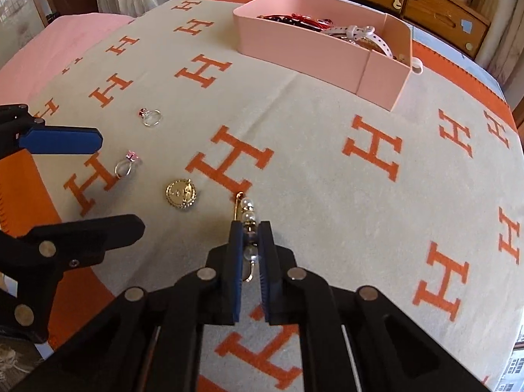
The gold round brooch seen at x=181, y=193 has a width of 2 centimetres.
